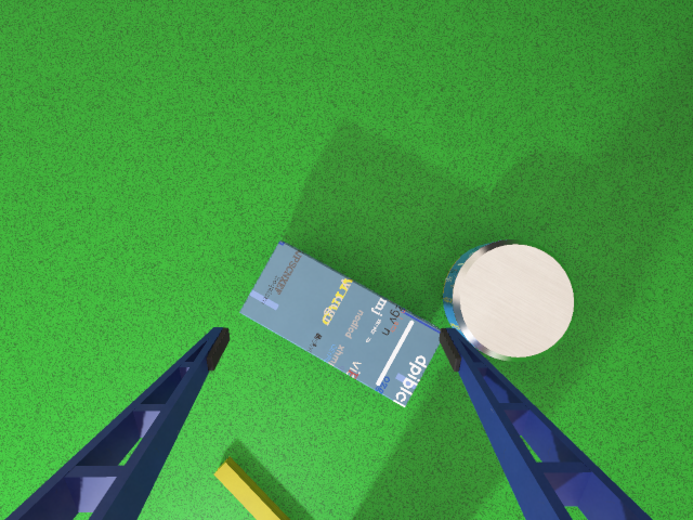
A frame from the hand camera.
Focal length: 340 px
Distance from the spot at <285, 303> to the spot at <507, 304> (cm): 15.1 centimetres
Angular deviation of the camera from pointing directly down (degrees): 3°
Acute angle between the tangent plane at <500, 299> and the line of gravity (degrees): 90°
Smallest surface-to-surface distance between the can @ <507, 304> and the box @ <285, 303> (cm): 1.2 centimetres
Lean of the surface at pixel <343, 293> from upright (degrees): 90°
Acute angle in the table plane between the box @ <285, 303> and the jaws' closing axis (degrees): 29°
